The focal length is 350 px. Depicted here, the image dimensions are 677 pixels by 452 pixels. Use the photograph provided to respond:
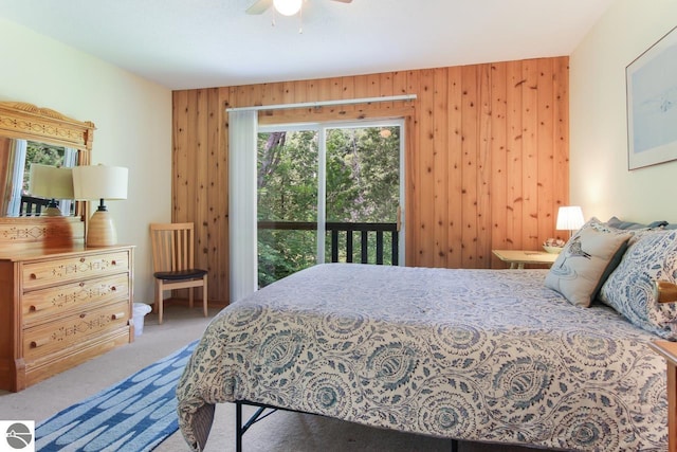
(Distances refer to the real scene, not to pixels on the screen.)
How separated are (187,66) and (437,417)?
3628 millimetres

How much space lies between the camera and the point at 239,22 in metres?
2.64

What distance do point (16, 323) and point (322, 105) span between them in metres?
3.03

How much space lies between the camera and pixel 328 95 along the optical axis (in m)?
3.73

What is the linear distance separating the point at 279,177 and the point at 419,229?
5.40ft

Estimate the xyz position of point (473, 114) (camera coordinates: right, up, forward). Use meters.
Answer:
(1.30, 1.07, 3.40)

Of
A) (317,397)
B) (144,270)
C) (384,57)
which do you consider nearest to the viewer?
(317,397)

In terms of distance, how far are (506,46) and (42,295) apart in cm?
397

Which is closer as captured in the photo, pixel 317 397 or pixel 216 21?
pixel 317 397

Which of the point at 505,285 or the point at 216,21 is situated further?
the point at 216,21

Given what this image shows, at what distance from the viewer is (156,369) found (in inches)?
95.0

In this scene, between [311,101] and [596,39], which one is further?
[311,101]

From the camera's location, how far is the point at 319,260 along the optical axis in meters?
3.76

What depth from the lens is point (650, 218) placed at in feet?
6.65

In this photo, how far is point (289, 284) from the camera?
1840 mm

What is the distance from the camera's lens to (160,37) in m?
2.87

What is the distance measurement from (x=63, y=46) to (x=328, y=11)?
233 centimetres

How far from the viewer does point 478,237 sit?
11.2ft

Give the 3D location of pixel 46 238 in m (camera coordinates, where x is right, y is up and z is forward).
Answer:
(-2.32, -0.10, 2.79)

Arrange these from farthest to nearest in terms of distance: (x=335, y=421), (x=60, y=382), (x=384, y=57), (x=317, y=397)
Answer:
(x=384, y=57), (x=60, y=382), (x=335, y=421), (x=317, y=397)

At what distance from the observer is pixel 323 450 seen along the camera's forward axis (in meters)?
1.58

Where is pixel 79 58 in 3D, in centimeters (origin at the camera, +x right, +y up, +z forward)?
(-230, 149, 313)

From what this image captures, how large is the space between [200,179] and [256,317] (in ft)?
10.2
